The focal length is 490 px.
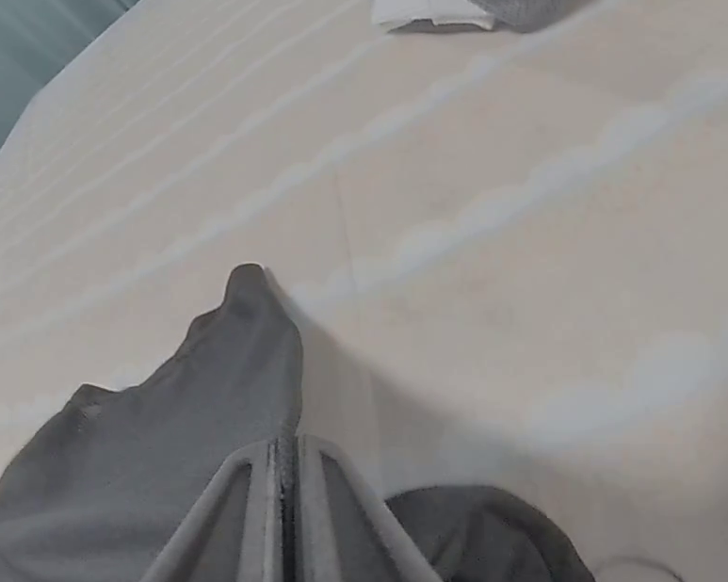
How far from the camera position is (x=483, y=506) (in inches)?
4.89

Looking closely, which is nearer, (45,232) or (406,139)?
(406,139)

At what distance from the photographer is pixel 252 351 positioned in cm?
18.4

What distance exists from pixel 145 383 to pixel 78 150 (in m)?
0.449

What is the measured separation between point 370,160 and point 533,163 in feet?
0.252

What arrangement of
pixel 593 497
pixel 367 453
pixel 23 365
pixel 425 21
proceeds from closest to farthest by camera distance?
pixel 593 497, pixel 367 453, pixel 425 21, pixel 23 365

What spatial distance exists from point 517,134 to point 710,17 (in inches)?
3.67

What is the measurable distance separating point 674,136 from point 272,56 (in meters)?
0.287

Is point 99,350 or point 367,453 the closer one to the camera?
point 367,453

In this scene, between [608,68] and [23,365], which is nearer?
[608,68]

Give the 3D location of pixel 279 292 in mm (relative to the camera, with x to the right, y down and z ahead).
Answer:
(-36, 1, 208)

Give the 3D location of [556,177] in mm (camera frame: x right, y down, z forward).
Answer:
(69, -38, 166)

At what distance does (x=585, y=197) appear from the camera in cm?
15.7

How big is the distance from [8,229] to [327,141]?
1.732 ft

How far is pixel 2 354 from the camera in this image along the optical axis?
0.338 m

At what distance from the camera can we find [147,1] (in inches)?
35.82

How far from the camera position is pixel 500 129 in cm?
18.8

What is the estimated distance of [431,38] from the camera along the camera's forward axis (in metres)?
0.241

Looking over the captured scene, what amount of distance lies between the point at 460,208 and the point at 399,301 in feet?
0.137

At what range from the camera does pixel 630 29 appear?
17.4 centimetres

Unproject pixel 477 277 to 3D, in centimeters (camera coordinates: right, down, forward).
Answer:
(3.8, -0.4, 16.5)

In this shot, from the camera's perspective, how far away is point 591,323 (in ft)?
0.456

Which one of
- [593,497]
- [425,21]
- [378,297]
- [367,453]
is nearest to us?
[593,497]
